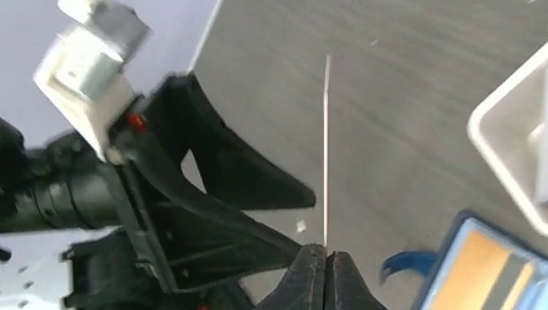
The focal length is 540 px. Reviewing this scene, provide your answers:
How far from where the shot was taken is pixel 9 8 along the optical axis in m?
0.676

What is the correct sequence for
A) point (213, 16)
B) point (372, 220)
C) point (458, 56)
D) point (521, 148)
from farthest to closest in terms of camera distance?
point (213, 16)
point (372, 220)
point (458, 56)
point (521, 148)

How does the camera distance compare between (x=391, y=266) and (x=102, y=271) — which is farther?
(x=102, y=271)

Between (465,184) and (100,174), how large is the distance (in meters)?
0.255

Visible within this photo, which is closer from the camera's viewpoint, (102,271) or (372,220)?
(372,220)

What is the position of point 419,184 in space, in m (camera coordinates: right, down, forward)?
(0.119, 0.024, 0.424)

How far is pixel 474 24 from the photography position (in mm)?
415

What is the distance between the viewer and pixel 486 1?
410 millimetres

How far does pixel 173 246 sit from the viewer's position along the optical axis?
0.317 m

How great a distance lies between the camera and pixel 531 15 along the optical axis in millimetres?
378

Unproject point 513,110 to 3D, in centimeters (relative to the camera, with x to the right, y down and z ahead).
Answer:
(15.1, -2.8, 32.4)

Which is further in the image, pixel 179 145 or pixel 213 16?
pixel 213 16

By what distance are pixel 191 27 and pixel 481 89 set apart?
1.591 feet

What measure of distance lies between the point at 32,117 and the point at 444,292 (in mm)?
593

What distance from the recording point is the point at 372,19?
19.88 inches

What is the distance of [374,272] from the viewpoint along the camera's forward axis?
0.442 m

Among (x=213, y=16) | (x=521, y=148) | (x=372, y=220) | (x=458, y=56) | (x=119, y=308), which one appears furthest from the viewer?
(x=213, y=16)

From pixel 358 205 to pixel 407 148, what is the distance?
0.069 m

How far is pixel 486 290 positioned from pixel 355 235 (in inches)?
5.46

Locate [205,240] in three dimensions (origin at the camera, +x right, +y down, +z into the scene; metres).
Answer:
(-0.039, 0.050, 0.317)

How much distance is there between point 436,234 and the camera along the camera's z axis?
40.2 cm

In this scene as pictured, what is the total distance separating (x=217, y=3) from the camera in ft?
2.419

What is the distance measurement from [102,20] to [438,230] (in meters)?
0.274
